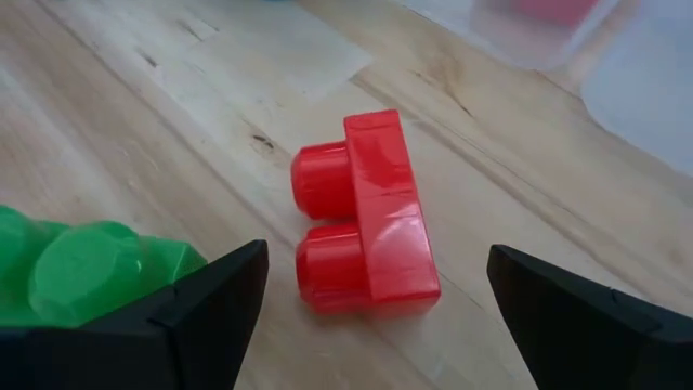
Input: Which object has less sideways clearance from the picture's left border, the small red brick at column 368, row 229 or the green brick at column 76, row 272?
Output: The green brick
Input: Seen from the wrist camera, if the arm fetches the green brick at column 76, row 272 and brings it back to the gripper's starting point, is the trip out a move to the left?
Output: Yes
